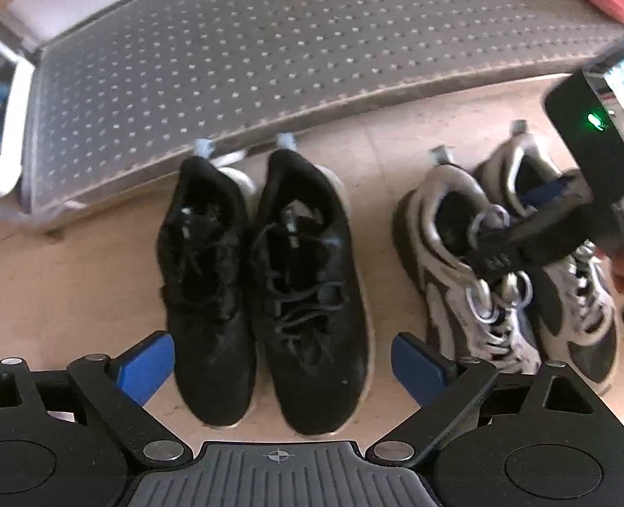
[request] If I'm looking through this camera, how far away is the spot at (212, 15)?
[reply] 39.0cm
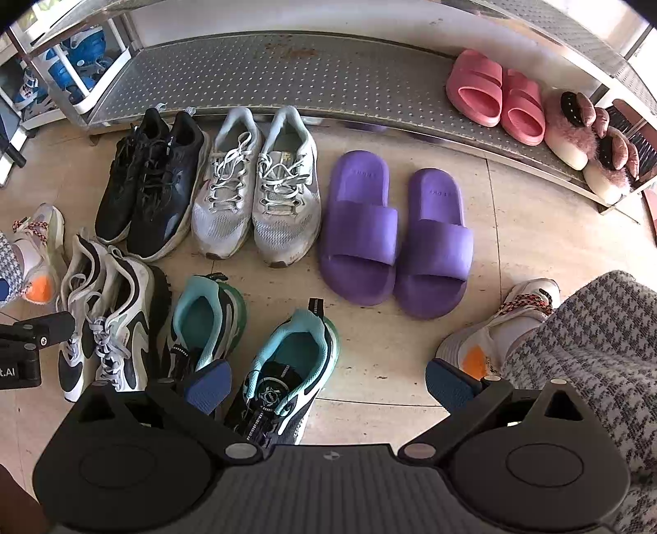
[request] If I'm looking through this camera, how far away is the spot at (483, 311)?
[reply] 42.4cm
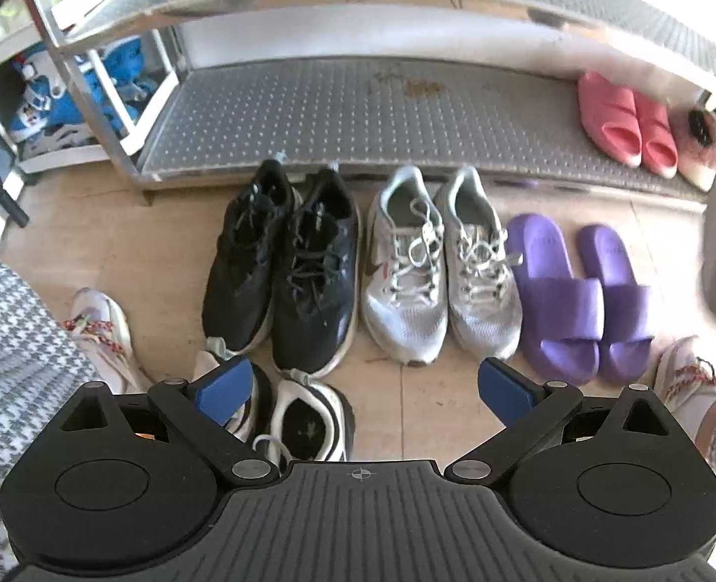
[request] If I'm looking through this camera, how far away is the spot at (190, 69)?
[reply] 59.4cm
